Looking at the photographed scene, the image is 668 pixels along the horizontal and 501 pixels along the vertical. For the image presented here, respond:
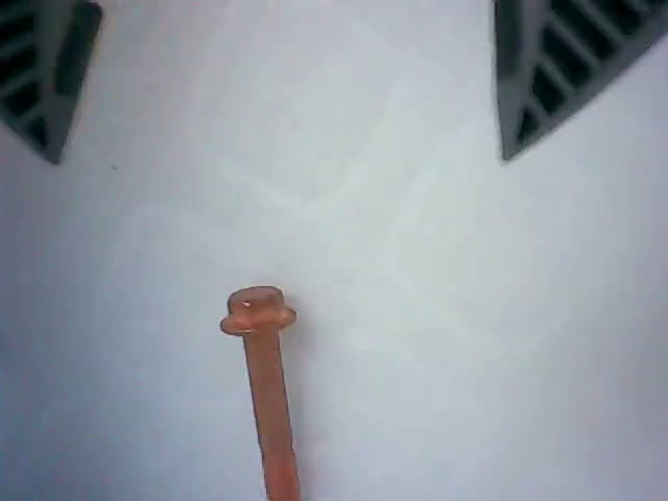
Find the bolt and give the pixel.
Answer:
[266, 386]

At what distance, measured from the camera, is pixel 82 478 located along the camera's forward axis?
0.22m
